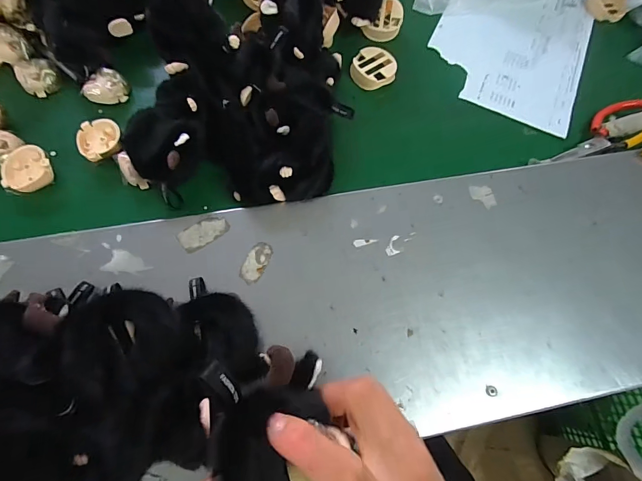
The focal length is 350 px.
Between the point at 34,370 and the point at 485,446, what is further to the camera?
the point at 485,446

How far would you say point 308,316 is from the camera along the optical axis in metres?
0.330

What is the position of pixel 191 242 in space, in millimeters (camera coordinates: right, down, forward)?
(-127, 2, 347)

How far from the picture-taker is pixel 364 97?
456 millimetres

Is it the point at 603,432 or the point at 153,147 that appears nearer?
the point at 153,147

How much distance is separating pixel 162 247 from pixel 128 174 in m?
0.103

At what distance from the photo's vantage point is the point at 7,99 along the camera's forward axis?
42.6 centimetres

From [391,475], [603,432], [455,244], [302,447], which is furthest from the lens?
[603,432]

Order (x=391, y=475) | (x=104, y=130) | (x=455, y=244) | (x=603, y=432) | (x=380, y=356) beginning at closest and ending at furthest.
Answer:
(x=391, y=475)
(x=380, y=356)
(x=455, y=244)
(x=104, y=130)
(x=603, y=432)

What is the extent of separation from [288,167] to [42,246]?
0.801ft

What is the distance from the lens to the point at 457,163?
1.416 ft

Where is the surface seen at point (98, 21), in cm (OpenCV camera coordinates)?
(-27.5, -27.0, 43.7)

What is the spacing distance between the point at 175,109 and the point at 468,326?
1.188 ft

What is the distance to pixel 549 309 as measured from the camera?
1.131 ft

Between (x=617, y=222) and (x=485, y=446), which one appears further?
(x=485, y=446)

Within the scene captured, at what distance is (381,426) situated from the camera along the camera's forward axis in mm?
191

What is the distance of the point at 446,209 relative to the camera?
37.8cm

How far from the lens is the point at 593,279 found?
0.356 metres

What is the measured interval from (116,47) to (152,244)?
279mm

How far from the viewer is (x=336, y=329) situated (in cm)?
32.7

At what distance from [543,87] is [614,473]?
0.704 meters

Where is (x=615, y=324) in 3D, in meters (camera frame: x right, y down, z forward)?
(0.287, 0.082, 0.346)

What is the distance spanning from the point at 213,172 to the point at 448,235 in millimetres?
258
